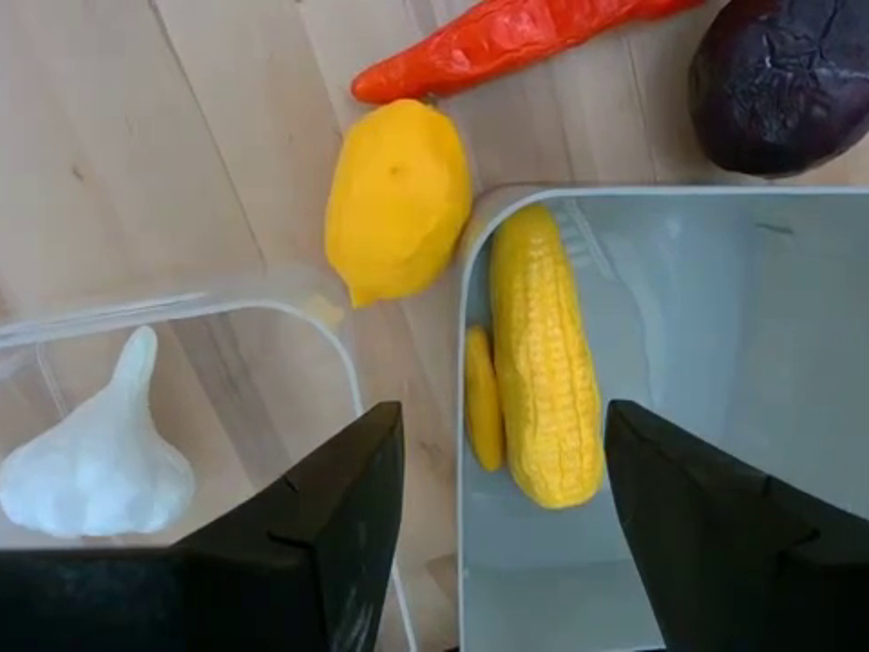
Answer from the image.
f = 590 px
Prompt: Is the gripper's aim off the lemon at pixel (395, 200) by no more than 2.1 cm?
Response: Nope.

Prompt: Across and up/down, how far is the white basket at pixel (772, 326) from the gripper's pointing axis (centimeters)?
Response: Right 11.6 cm, down 2.3 cm.

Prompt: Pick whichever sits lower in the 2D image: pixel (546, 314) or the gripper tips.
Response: The gripper tips.

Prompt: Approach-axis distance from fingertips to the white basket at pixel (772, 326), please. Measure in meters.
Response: ~0.118 m.

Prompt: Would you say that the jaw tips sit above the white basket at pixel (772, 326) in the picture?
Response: Nope.

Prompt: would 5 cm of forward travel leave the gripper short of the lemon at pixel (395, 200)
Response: Yep.

